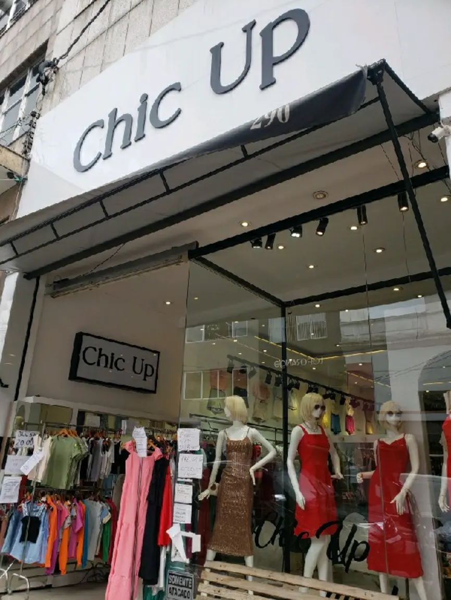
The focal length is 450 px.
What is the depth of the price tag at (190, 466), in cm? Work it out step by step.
Endpoints: (190, 453), (190, 479)
Real span ≈ 24.3 cm
Span in pixels = 479 - 453 = 26 px
Depth = focal length × real span / span in pixels = 450 × 24.3 / 26 = 420.6 cm
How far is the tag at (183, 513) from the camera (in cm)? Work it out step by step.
Endpoints: (182, 503), (182, 524)
Real span ≈ 18.7 cm
Span in pixels = 524 - 503 = 21 px
Depth = focal length × real span / span in pixels = 450 × 18.7 / 21 = 400.7 cm
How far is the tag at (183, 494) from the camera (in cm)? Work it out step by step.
Endpoints: (182, 482), (182, 503)
Real span ≈ 19.2 cm
Span in pixels = 503 - 482 = 21 px
Depth = focal length × real span / span in pixels = 450 × 19.2 / 21 = 411.4 cm
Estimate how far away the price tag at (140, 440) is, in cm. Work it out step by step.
Endpoints: (139, 427), (139, 457)
Real span ≈ 29.4 cm
Span in pixels = 457 - 427 = 30 px
Depth = focal length × real span / span in pixels = 450 × 29.4 / 30 = 441.0 cm
